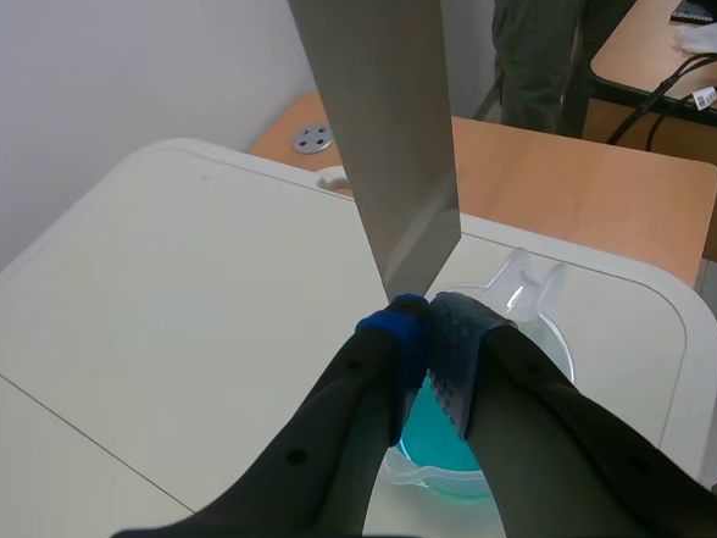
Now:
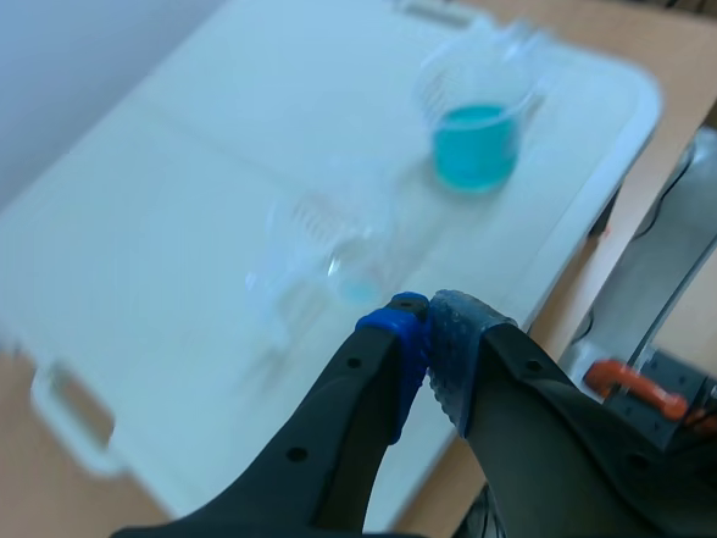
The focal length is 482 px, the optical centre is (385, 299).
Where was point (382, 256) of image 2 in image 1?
out of view
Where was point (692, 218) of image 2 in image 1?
hidden
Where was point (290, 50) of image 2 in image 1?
[198, 230]
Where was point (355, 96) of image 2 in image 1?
[289, 303]
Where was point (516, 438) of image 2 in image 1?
on the gripper
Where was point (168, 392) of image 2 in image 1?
out of view
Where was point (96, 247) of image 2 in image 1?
out of view
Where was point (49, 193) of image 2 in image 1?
out of view
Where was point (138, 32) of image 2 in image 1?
[4, 201]
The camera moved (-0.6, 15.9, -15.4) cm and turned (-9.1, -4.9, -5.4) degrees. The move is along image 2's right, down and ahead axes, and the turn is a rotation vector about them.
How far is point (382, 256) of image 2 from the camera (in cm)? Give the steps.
Match in image 1: out of view, so can't triangulate
Depth ≈ 41.9 cm
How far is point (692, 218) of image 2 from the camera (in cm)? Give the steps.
Match in image 1: hidden, so can't triangulate
Depth ≈ 119.6 cm
